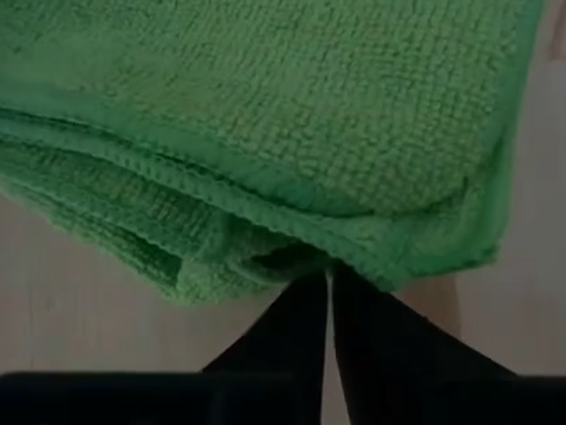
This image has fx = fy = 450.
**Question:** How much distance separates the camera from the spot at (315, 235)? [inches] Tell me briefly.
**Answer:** Maybe 3.2 in.

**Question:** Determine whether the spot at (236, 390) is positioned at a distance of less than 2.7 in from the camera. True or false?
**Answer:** True.

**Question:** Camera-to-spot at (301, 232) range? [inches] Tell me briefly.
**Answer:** The spot at (301, 232) sits about 3.2 in away.

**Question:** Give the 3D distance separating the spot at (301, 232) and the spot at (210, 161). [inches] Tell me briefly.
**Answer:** Straight line: 0.8 in.

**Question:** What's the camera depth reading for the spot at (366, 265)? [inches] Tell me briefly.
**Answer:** 3.2 in or so.

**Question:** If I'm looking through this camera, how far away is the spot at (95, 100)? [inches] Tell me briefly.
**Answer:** 3.6 in or so.

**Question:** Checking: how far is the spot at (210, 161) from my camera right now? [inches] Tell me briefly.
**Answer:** 3.3 in or so.

